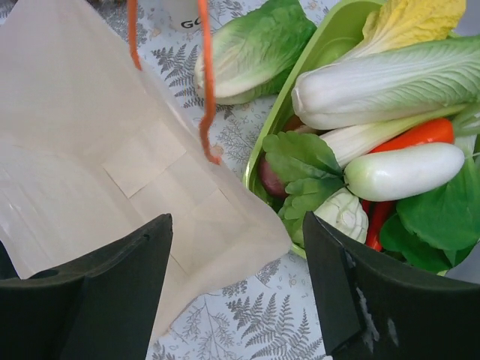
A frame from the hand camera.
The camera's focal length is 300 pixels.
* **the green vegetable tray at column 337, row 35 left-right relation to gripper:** Right.
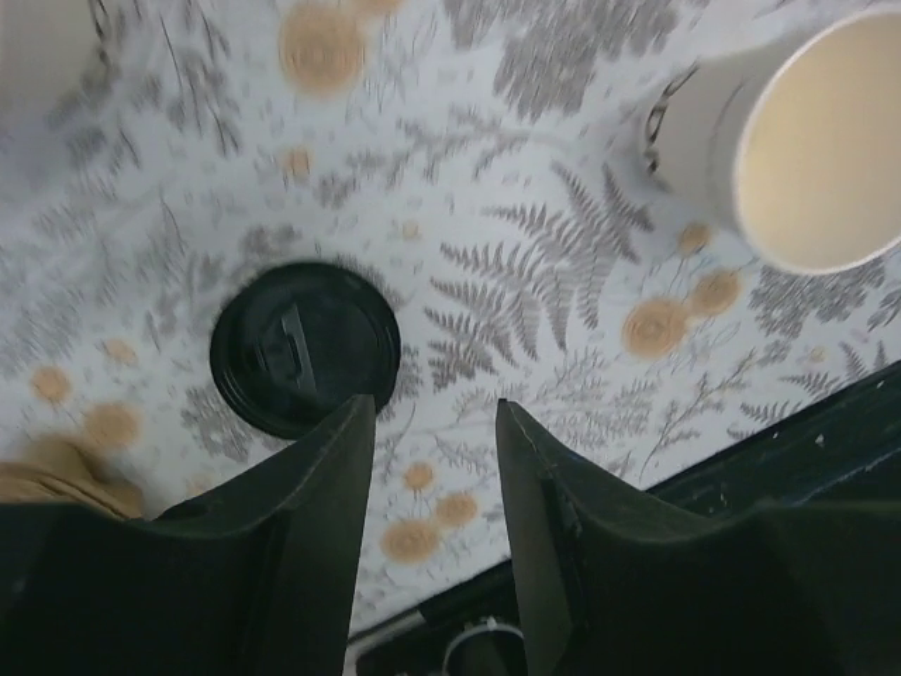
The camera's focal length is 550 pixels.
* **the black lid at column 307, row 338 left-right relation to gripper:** Left.
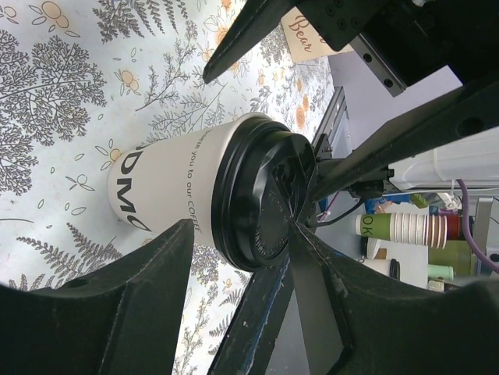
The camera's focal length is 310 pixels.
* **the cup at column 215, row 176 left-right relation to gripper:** Left.
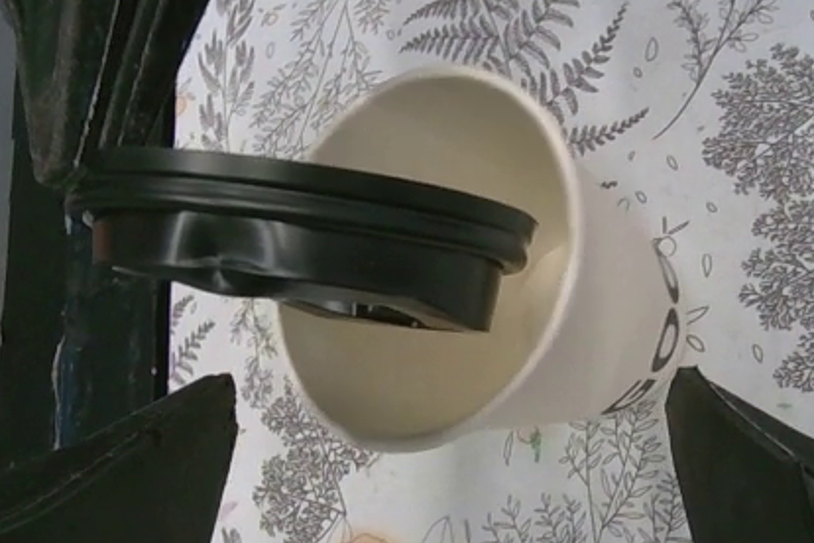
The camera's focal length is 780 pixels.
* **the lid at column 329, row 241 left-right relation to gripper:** Left.
